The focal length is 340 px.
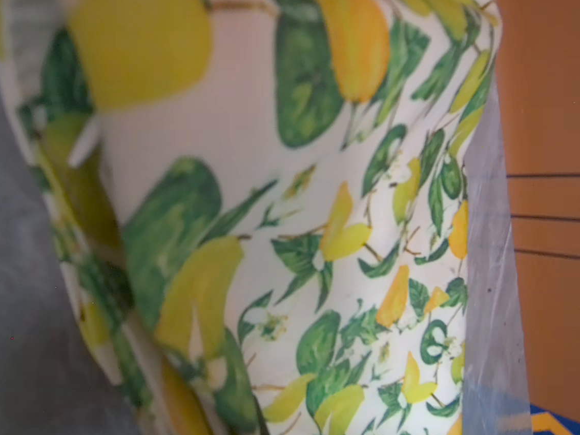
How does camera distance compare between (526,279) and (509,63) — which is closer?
(509,63)

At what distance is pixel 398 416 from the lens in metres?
0.162

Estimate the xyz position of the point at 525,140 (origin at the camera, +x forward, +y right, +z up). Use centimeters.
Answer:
(31.7, 18.1, 5.7)

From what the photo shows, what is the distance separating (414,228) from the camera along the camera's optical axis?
14.4 centimetres

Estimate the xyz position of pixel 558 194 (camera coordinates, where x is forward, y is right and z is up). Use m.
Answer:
(0.325, 0.209, 0.017)

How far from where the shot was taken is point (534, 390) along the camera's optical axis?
445 millimetres

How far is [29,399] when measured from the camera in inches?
2.82

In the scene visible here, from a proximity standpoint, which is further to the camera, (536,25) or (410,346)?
(536,25)

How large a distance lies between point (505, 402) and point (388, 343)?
0.265 metres

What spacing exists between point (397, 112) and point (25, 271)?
0.308ft

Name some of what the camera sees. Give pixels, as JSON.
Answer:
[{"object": "lemon skirt", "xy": [329, 235]}]

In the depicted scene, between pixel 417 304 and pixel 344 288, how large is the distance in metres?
0.058

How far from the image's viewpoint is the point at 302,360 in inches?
4.33

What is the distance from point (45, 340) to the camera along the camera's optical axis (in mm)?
73

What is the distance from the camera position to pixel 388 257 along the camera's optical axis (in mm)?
126

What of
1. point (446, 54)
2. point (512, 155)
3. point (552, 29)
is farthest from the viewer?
point (512, 155)

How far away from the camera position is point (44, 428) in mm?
74
